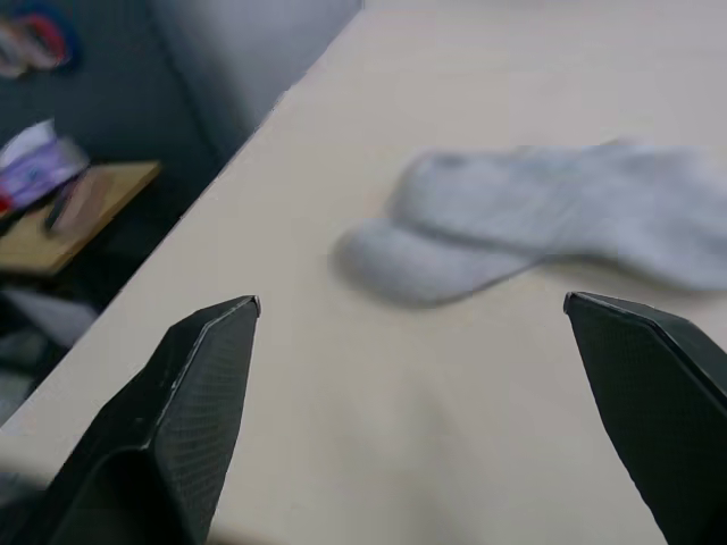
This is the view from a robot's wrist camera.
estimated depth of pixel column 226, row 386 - 7.8 centimeters
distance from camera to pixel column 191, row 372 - 6.6 centimeters
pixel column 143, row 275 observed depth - 28.7 centimeters
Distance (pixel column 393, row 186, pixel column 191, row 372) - 24.7 centimeters
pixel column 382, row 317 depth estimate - 21.4 centimeters
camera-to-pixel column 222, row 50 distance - 86.1 centimeters
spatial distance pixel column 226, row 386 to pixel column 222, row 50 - 93.6 centimeters
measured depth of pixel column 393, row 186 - 29.8 centimeters
